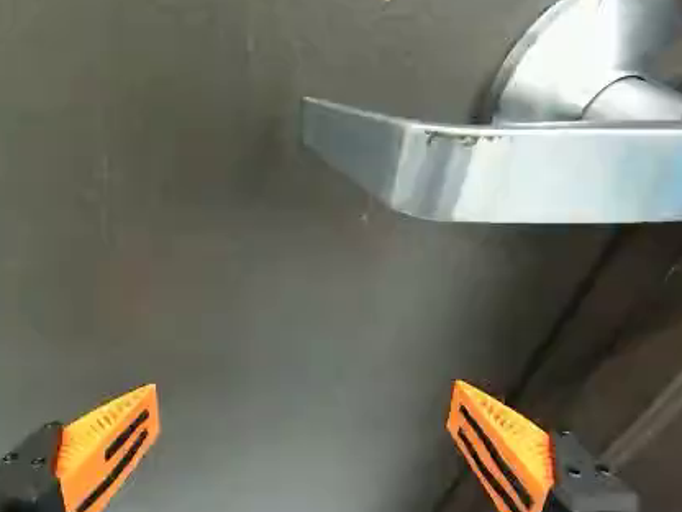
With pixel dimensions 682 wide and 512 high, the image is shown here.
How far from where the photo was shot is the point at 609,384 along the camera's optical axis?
233 mm

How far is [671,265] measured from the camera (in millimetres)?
210

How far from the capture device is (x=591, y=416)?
9.48 inches

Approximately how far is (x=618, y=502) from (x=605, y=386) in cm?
14.2

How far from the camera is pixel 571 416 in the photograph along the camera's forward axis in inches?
10.09

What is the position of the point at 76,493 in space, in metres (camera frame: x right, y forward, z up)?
(-0.084, 0.108, -0.075)

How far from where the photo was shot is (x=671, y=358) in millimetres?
203

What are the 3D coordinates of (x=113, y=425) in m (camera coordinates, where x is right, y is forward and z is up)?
(-0.085, 0.131, -0.063)

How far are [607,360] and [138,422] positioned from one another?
9.93 inches

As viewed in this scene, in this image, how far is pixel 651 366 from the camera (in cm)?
21.2

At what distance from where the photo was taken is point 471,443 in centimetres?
16.3

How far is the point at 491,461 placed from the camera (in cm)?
14.6

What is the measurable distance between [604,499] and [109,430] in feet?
0.526

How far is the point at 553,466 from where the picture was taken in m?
0.126

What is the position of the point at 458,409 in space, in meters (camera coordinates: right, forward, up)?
(0.052, 0.176, -0.069)
